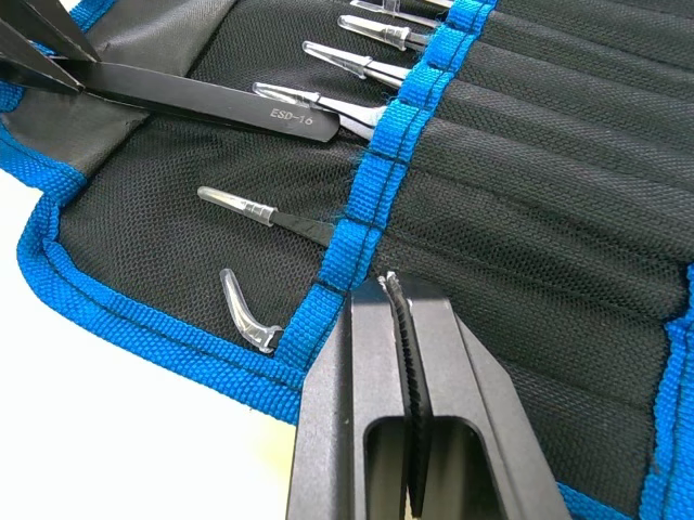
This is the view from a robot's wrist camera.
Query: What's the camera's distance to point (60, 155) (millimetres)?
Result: about 133 mm
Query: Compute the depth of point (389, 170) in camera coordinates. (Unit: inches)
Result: about 4.4 in
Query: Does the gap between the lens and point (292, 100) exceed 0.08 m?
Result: yes
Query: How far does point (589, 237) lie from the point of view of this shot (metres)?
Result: about 0.101 m
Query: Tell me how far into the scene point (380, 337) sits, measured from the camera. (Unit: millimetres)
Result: about 68 mm
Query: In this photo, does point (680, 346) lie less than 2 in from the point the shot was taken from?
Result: no
